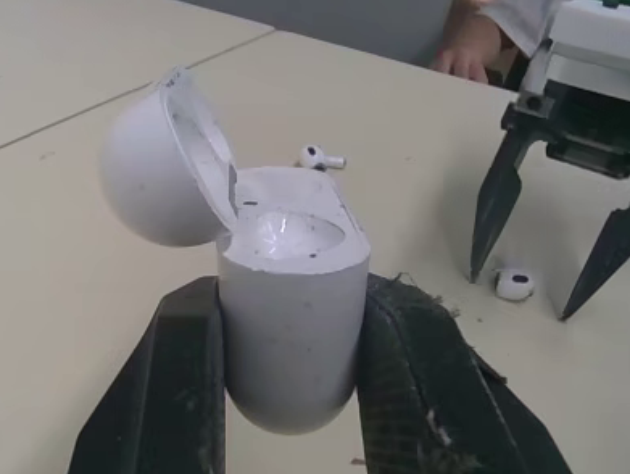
Tell me the distance from the viewpoint to the spot at 567,360.
A: 0.269 m B: 0.409 m
A: 0.269 m
How far does the camera sit from the lid near 160,166?
A: 0.036 m B: 0.052 m C: 0.108 m D: 0.075 m
D: 0.075 m
Is the spot at 277,244 nearer than 0.047 m to the camera or not?
A: No B: Yes
A: No
I want to know how far the case near 285,318 is from the camera.
A: 0.039 m B: 0.078 m C: 0.159 m
B: 0.078 m
